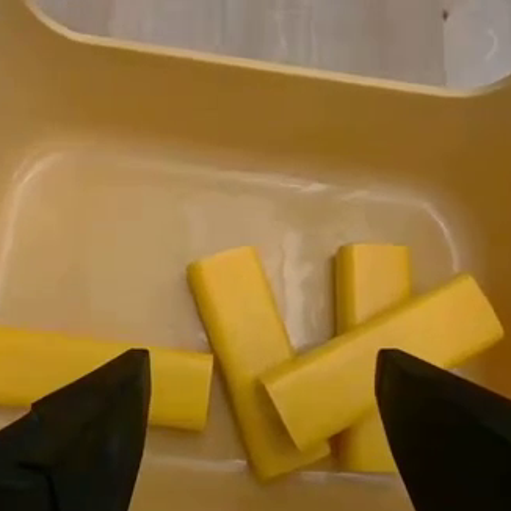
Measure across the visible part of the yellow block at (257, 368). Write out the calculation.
Physical size ≈ 7.2 cm
Edges: (216, 254), (294, 469)
Size in the image = √((294 - 216)² + (469 - 254)²) = 229 px
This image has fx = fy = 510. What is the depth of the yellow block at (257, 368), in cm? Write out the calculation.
Distance from the camera = focal length · physical size / size in the image = 510 · 7.2 / 229 = 16.0 cm
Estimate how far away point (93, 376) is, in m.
0.086
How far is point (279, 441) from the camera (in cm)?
15.7
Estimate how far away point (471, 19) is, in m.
0.213
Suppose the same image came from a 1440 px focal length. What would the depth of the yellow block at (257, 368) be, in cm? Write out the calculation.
Distance from the camera = focal length · physical size / size in the image = 1440 · 7.2 / 229 = 45.3 cm
